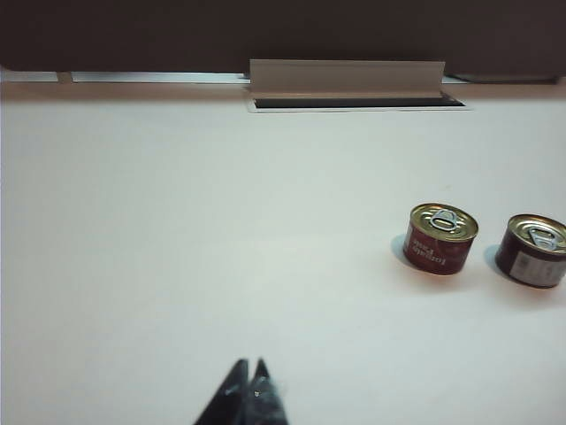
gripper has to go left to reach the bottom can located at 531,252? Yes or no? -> no
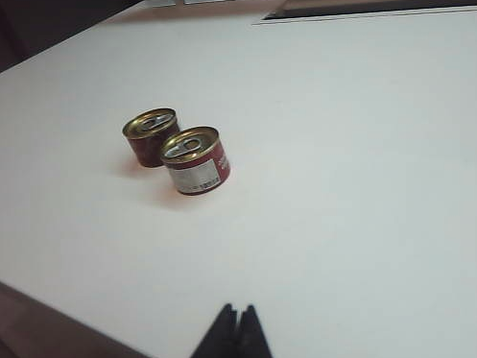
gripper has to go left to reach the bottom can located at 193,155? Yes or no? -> yes
